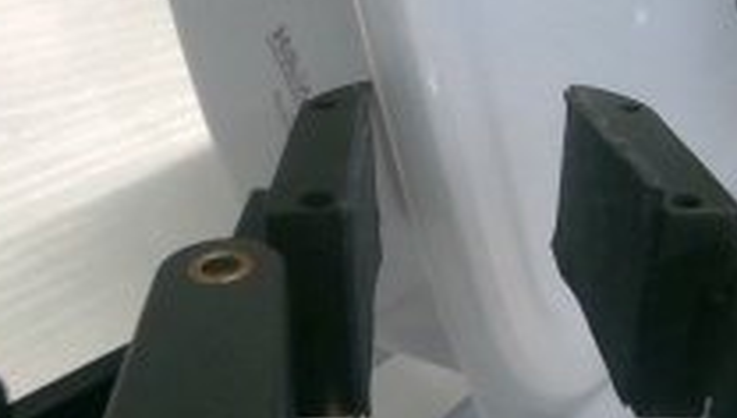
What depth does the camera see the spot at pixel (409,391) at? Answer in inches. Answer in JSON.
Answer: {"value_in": 14.7}
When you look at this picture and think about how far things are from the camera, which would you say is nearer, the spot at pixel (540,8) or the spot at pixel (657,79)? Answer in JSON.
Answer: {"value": "spot at pixel (540,8)"}
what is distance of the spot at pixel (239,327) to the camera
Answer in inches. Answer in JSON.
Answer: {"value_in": 2.8}
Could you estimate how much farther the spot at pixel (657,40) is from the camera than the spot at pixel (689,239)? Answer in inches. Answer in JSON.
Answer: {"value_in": 5.6}
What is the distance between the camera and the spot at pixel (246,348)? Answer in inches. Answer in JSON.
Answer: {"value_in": 2.6}
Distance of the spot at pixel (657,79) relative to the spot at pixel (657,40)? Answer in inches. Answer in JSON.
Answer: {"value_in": 0.5}
